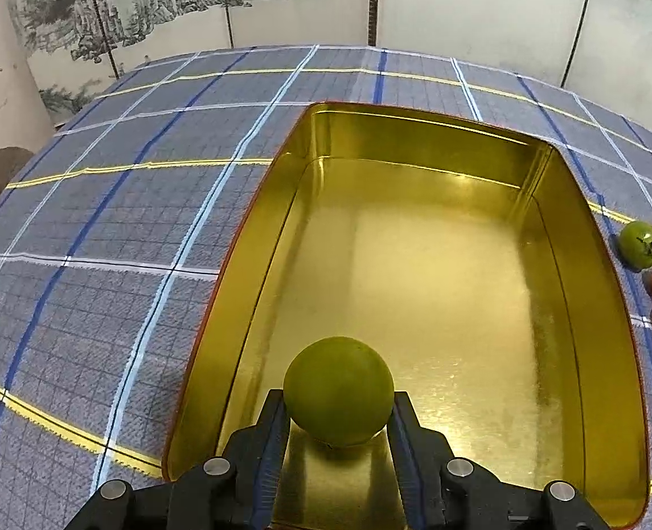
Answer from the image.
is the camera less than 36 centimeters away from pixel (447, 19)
nope

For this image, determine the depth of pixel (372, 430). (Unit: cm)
Pixel (372, 430) sits about 9.9 centimeters away.

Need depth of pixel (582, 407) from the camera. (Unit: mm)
About 132 millimeters from the camera.

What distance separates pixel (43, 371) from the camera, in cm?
Somewhere near 15.4 centimeters.

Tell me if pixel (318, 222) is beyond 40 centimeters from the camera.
nope

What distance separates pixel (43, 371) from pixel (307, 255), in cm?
~18.0 centimeters

